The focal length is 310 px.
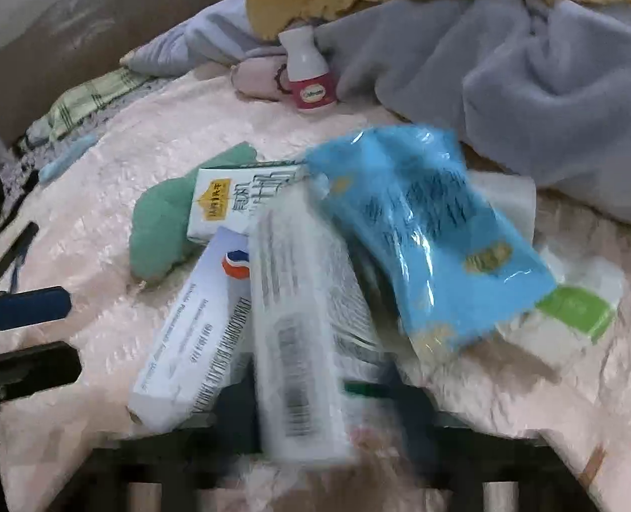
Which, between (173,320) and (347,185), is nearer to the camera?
(173,320)

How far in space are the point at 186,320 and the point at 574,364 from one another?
0.592 feet

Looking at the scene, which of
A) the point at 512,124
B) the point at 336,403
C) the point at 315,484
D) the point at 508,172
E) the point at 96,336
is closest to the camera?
the point at 336,403

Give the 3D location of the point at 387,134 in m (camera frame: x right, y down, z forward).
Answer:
(0.036, -0.062, 0.145)

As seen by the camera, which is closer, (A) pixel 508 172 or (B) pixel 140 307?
(A) pixel 508 172

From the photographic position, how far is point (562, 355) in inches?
3.58

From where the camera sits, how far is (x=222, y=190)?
0.178 meters

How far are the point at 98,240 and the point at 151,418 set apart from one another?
0.256m

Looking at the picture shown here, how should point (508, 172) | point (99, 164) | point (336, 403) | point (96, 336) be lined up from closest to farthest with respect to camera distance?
point (336, 403)
point (508, 172)
point (96, 336)
point (99, 164)

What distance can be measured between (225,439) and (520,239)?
0.137 metres

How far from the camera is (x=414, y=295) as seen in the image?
4.82 inches

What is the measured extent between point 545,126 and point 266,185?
6.02 inches

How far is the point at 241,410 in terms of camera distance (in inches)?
3.09

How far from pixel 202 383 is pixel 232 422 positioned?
0.043m

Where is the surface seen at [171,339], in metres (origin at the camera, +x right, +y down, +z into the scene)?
(-0.062, 0.035, 0.118)

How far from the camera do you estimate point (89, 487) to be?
41mm

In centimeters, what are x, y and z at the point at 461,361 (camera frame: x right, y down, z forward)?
(6.7, 4.7, 12.4)

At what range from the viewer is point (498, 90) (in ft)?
0.403

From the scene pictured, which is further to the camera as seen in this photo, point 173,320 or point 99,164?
point 99,164

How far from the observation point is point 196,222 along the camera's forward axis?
17.9 cm

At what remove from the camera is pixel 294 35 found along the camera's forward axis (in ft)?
0.939

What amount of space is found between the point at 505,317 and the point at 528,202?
0.059m

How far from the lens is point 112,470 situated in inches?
1.88
